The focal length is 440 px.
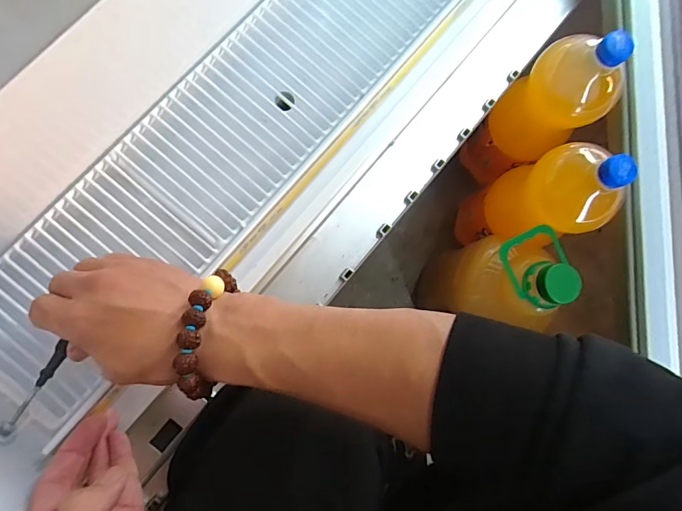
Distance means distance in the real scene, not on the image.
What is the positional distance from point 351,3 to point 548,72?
0.227 m

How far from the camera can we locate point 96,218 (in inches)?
14.56

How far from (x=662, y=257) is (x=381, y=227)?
0.285 m

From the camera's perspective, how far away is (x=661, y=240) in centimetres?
44.6

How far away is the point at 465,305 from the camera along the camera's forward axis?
20.95 inches

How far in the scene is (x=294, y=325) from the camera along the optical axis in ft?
0.891

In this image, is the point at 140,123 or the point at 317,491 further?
the point at 140,123

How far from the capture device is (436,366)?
9.09 inches

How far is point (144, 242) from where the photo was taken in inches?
14.68

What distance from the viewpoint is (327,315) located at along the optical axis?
27.0cm

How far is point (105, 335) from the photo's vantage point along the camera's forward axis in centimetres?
26.9

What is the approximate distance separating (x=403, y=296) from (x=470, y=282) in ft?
0.604

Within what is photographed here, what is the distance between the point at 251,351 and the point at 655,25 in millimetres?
534

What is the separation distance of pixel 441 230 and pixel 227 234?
0.441m

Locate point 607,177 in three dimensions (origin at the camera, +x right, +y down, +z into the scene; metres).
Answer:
(0.246, -0.072, 0.407)

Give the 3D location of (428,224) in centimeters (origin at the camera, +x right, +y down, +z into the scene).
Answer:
(14.4, -5.0, 72.3)

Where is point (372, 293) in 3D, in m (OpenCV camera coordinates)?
(0.050, 0.061, 0.707)

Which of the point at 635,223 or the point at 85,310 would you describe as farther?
the point at 635,223

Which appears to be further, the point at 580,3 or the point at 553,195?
the point at 580,3

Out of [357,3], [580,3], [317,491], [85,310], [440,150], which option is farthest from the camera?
[580,3]

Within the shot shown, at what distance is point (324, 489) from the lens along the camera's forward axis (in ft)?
1.113

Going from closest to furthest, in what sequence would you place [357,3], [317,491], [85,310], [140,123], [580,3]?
[85,310]
[317,491]
[140,123]
[357,3]
[580,3]

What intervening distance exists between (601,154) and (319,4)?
1.060 feet
